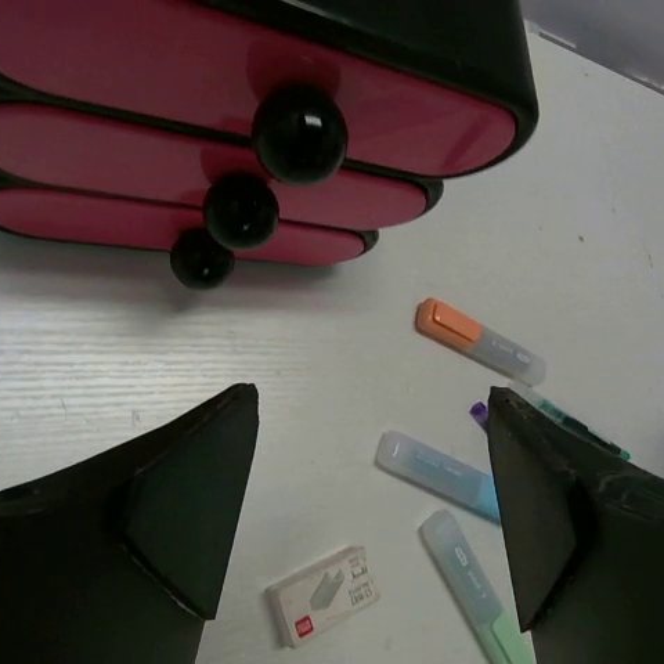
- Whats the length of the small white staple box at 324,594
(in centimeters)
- 5.3 centimeters
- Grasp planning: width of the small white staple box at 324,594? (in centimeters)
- 3.1 centimeters
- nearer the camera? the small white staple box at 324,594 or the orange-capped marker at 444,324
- the small white staple box
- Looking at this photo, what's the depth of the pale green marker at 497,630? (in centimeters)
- 35.2 centimeters
